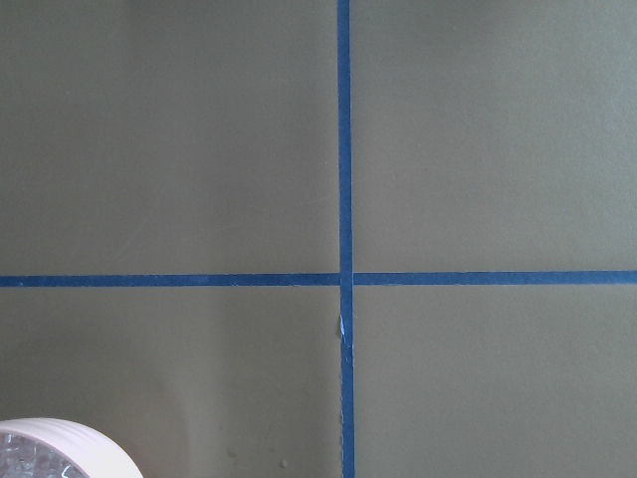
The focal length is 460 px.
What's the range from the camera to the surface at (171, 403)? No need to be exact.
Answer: 15 in from the camera.
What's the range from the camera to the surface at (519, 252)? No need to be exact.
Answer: 14 in from the camera.
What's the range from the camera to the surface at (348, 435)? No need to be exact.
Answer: 15 in from the camera.
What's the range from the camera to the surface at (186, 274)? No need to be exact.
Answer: 15 in from the camera.
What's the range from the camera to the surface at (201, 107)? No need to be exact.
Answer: 15 in from the camera.
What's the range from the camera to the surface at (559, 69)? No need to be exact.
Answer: 14 in from the camera.
